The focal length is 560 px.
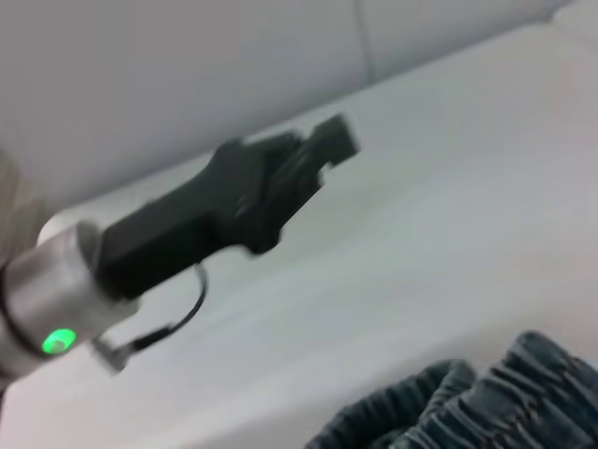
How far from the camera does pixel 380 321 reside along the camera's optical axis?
37.1 cm

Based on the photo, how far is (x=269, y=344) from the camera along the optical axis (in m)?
0.385

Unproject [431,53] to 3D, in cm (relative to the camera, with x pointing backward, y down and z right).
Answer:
(-63.6, -19.2, 14.1)

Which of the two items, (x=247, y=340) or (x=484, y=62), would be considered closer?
(x=247, y=340)

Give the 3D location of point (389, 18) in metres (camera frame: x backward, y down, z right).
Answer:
(-0.613, -0.223, 0.090)

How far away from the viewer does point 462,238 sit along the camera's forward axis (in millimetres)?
404

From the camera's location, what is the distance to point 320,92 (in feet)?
2.102

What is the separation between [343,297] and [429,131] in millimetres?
200

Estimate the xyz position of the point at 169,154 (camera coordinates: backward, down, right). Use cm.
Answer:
(-64.5, -8.1, -15.4)

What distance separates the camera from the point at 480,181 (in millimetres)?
444

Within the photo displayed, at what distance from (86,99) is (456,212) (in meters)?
0.395

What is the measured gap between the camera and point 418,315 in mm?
365

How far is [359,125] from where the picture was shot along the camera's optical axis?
0.557m

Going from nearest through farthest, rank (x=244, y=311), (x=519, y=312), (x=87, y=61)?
(x=519, y=312) < (x=244, y=311) < (x=87, y=61)

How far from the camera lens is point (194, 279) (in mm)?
460

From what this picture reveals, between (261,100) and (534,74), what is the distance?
11.15 inches

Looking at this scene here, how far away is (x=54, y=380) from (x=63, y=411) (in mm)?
34

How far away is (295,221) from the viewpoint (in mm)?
477

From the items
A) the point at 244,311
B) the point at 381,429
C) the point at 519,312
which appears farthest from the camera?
the point at 244,311

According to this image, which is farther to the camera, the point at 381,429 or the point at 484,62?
the point at 484,62

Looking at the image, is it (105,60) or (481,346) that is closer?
(481,346)

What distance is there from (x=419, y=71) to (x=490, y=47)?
7.5 centimetres

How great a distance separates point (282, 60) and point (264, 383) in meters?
0.376
